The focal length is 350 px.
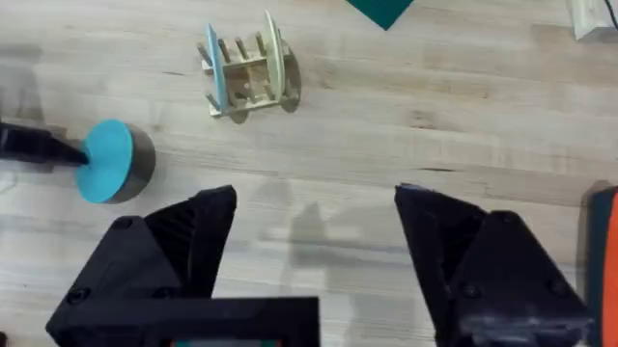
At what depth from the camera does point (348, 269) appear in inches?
18.92

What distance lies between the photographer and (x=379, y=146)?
50.6 centimetres

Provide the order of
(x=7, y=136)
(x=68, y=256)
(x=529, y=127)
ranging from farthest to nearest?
(x=529, y=127) → (x=68, y=256) → (x=7, y=136)

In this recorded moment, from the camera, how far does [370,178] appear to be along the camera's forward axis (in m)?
0.500

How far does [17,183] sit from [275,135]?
0.366m

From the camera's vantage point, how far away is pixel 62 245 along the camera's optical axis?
48.1 centimetres

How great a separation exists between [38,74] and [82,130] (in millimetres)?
112

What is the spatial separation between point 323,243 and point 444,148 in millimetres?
219

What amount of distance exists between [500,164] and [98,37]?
61.8cm

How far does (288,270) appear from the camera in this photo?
0.479m

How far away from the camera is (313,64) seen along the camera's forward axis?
1.717ft

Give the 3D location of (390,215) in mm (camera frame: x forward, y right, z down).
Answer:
(492, 108, 66)

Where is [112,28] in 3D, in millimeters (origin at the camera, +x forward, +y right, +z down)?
(529, -301, -211)

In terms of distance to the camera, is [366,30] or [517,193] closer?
[517,193]

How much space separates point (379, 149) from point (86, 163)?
0.403 metres

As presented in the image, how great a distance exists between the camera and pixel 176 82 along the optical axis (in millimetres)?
517

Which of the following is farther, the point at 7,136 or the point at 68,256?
the point at 68,256

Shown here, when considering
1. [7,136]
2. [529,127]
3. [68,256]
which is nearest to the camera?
[7,136]

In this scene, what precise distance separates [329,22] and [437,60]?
171 mm

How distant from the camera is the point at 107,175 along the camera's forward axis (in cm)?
46.1

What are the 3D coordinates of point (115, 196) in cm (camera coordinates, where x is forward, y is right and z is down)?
(45.8, -25.7, 3.6)

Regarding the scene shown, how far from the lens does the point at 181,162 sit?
50.0cm
